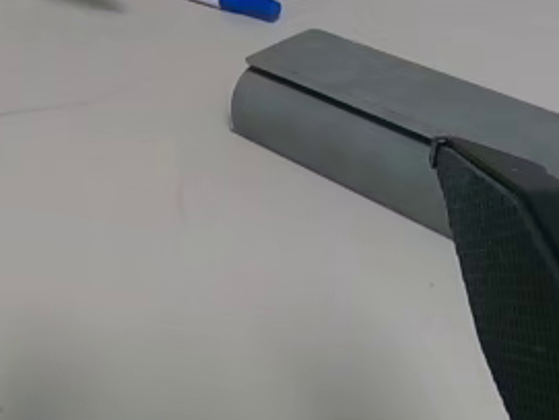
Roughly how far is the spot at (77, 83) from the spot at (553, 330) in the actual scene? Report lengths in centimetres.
26.0
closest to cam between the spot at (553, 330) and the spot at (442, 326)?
spot at (553, 330)
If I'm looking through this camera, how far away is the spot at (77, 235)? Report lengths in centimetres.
25.1
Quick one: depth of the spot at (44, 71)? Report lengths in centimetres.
33.1
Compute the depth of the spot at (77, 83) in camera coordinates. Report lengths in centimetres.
32.5
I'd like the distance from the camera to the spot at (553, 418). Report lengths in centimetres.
10.1
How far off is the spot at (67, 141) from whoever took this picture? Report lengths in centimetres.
29.1
